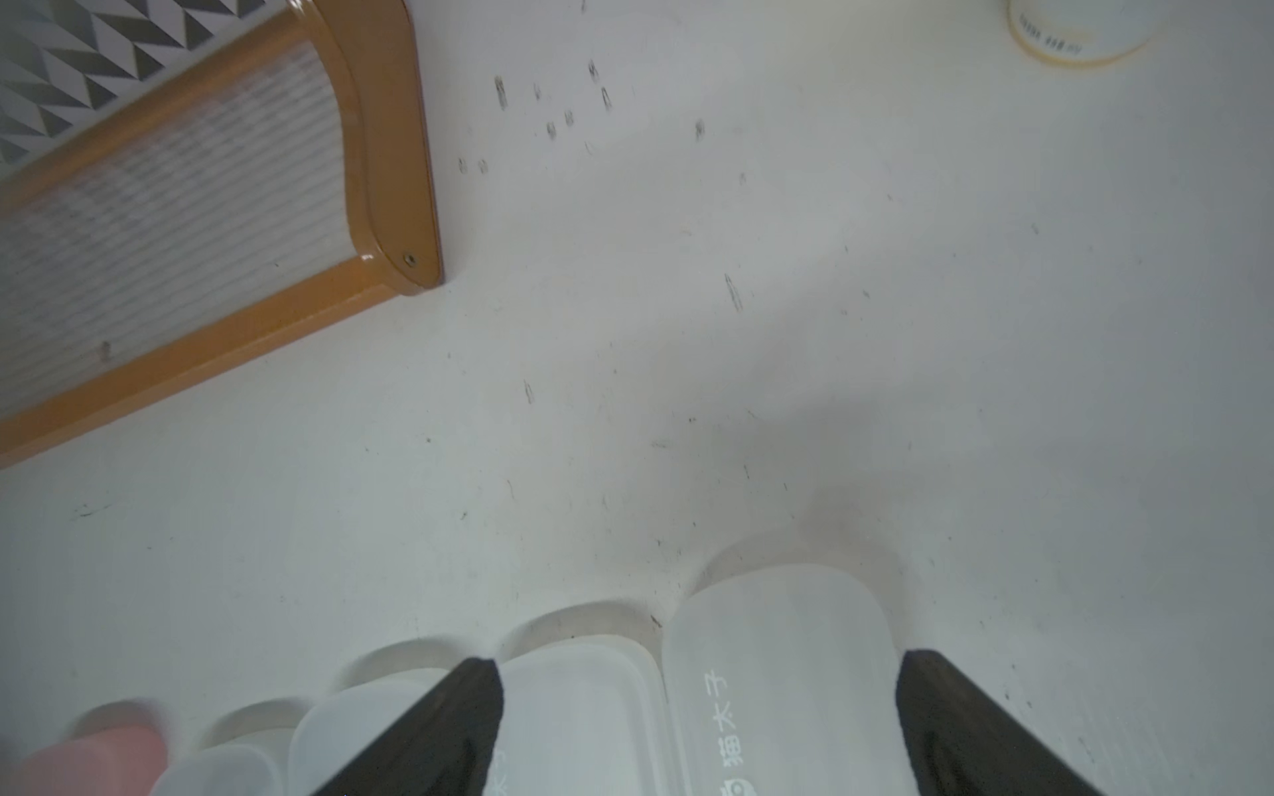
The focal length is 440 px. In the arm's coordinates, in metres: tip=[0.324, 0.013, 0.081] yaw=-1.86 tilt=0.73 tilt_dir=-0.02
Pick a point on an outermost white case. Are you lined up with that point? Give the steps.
Outermost white case: at (778, 655)
Going straight down, the gripper lands at: (722, 611)
Error right in the picture ≈ 0.019 m
Error up in the picture ≈ -0.013 m
Picture right, in the arm's axes = (cos(yaw), sin(yaw)) = (cos(-1.86), sin(-1.86)) = (-0.285, -0.958)
Picture up, in the arm's axes = (-sin(yaw), cos(yaw)) = (0.958, -0.285)
Move = error right × picture right + error up × picture up = 0.019 × (-0.285, -0.958) + (-0.013) × (0.958, -0.285) = (-0.018, -0.014) m
Target = tip + move = (0.324, 0.013) + (-0.018, -0.014) = (0.306, -0.001) m
Length of the move = √((-0.018)² + (-0.014)²) = 0.023 m
Lined up (within 0.02 m)? 0.023 ≥ 0.02, so no
